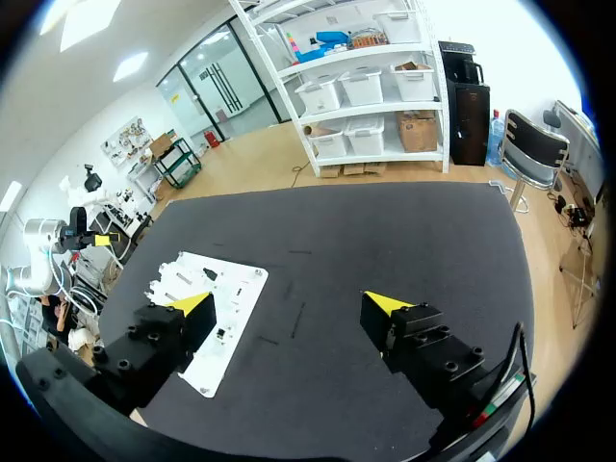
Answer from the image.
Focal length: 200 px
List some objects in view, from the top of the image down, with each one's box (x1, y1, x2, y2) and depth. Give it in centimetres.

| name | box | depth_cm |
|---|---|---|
| white storage bin | [390, 65, 435, 101] | 83.2 |
| white storage bin | [339, 66, 383, 106] | 100.1 |
| white storage bin | [295, 75, 341, 114] | 114.2 |
| white metal shelf | [299, 88, 442, 124] | 101.7 |
| cardboard box | [397, 112, 437, 152] | 112.3 |
| white storage bin | [344, 115, 384, 156] | 124.8 |
| white storage bin | [308, 119, 348, 159] | 142.6 |
| white metal shelf | [317, 125, 444, 167] | 130.4 |
| red fire extinguisher | [204, 131, 219, 148] | 331.8 |
| cardboard box | [148, 134, 172, 159] | 272.6 |
| cardboard box | [364, 162, 387, 174] | 144.3 |
| cardboard box | [344, 164, 364, 175] | 154.6 |
| cardboard box | [321, 166, 341, 178] | 164.3 |
| white plastic board | [146, 252, 269, 398] | 34.7 |

